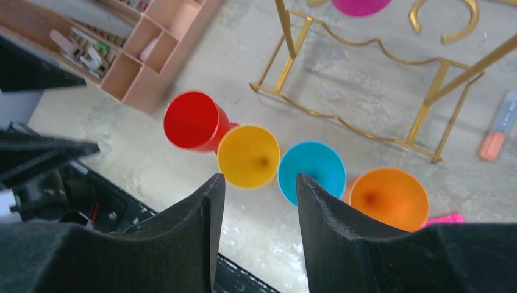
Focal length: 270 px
Counting objects from the left edge of the photo, would the blue cup near (311, 158) be counted before the red cup near (196, 123)?
=> no
If a robot asked for the rightmost of the red cup near (196, 123) and the blue cup near (311, 158) picked the red cup near (196, 123), did it make a mistake?
=> yes
